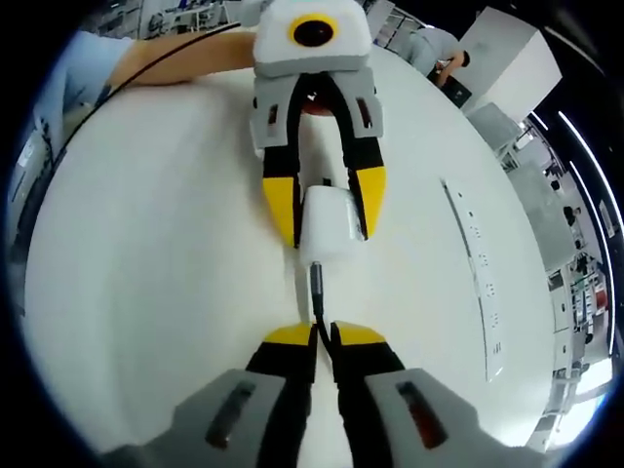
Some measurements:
Input: How far from the camera would you say point (190, 347) is in centimeters? Number only.
Output: 9.5
Input: Estimate the true distance between point (441, 358) and point (240, 143). Answer in centimeters. Number only.
Output: 28.6
Input: Can you tell how far point (268, 308) is from the camera in centimeters? Number only.
Output: 12.5
Input: how far away is point (240, 143) from the camera in this shot
Answer in centimeters. Number only.
Output: 17.8
